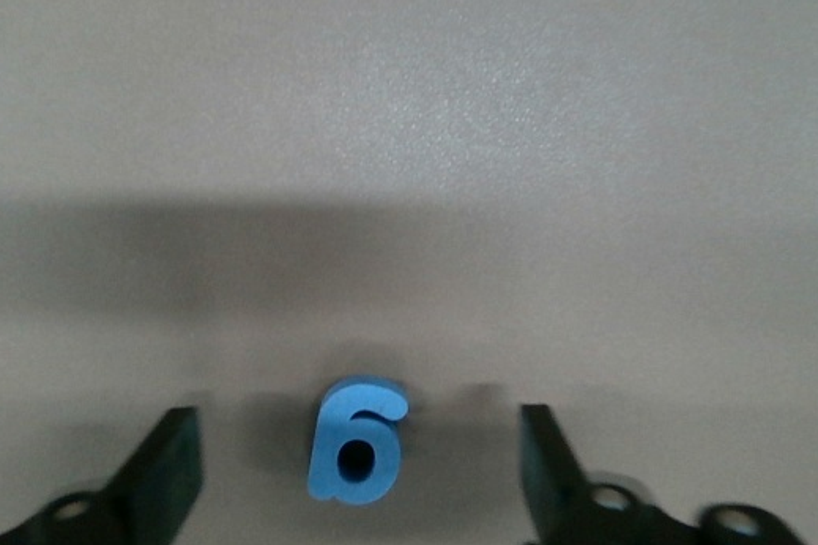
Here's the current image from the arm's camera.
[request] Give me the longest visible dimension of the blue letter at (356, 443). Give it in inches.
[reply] 1.3 inches
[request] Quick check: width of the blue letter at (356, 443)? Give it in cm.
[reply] 2.2 centimetres
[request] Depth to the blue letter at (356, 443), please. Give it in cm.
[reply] 16.3 centimetres
